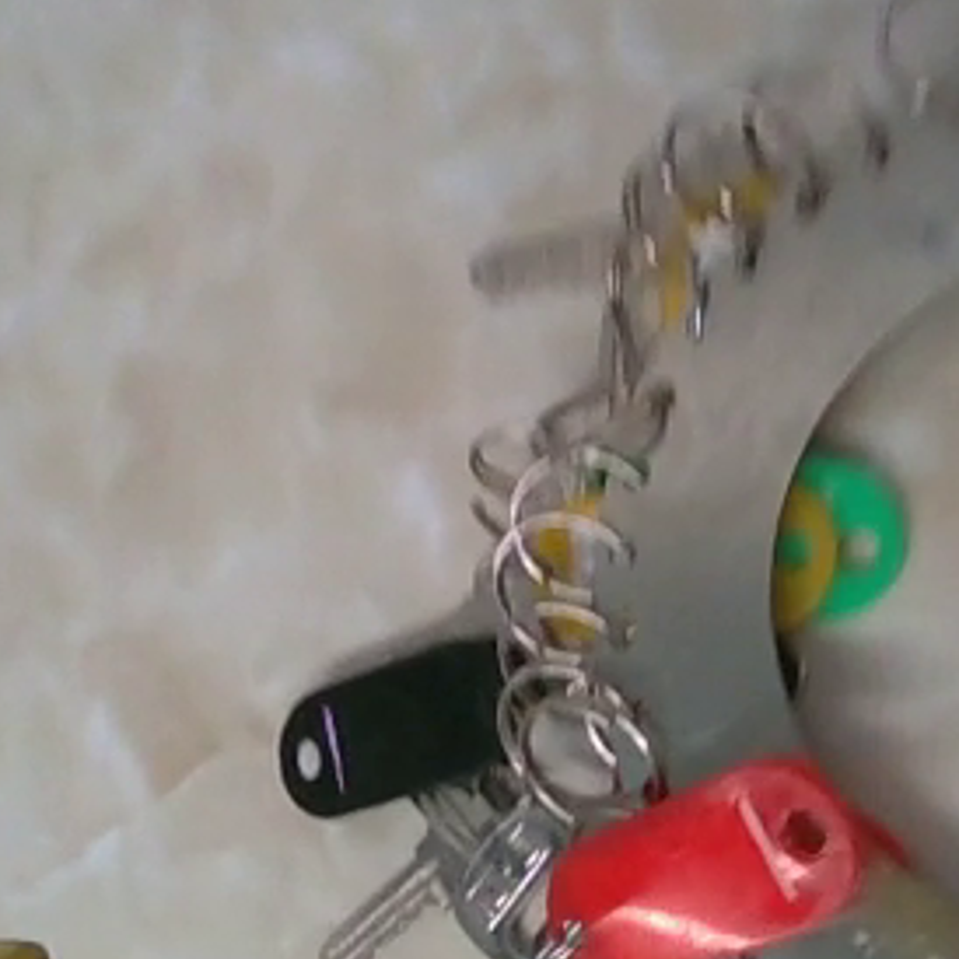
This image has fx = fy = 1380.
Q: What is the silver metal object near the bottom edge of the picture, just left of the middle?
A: A key
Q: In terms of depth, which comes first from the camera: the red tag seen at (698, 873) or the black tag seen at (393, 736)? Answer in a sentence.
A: It's the red tag.
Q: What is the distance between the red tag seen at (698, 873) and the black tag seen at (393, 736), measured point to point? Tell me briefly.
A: About 65 mm, straight-line.
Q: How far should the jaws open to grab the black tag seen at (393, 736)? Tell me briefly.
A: roughly 22 mm
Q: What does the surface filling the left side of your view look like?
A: It has a mottled, marble-like pattern of beige and whitish patches.
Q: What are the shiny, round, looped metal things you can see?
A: They are metal key rings.
